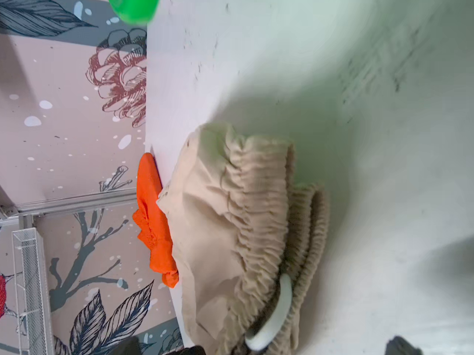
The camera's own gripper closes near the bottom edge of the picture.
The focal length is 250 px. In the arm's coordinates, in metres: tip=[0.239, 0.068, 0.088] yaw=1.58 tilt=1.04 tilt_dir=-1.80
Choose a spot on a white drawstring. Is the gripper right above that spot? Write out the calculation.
White drawstring: at (276, 315)
Where the gripper would land: (383, 287)
Gap right in the picture: about -0.020 m
Gap up in the picture: about -0.007 m
Picture right, in the arm's axes = (cos(yaw), sin(yaw)) = (cos(1.58), sin(1.58)) = (-0.009, 1.000)
Picture up, in the arm's axes = (-sin(yaw), cos(yaw)) = (-1.000, -0.009)
Move = gap right * picture right + gap up * picture up = -0.020 * (-0.009, 1.000) + (-0.007) * (-1.000, -0.009) = (0.007, -0.020) m
Goal = tip + move = (0.239, 0.068) + (0.007, -0.020) = (0.246, 0.048) m
Distance to move = sqrt(0.007^2 + (-0.020)^2) = 0.021 m
Lined up (within 0.02 m)? 0.021 >= 0.02, so no
